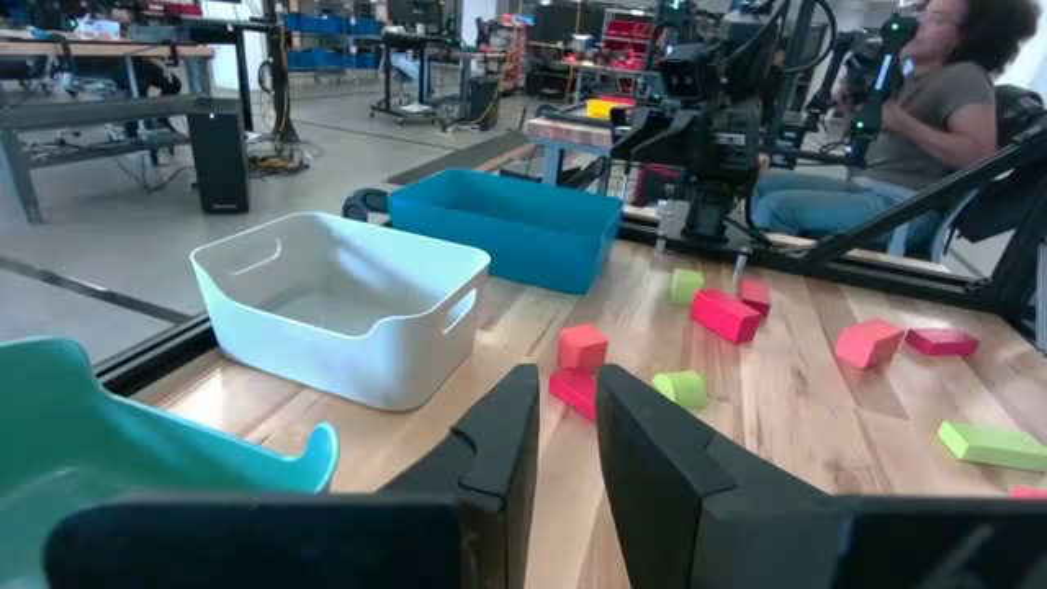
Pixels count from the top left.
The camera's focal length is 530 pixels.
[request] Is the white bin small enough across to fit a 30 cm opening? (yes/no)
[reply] yes
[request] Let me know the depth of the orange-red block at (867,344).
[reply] Looks like 48.4 cm.
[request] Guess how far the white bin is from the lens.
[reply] 49.8 cm.
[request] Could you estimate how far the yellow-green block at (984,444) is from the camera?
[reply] Approximately 38.1 cm.
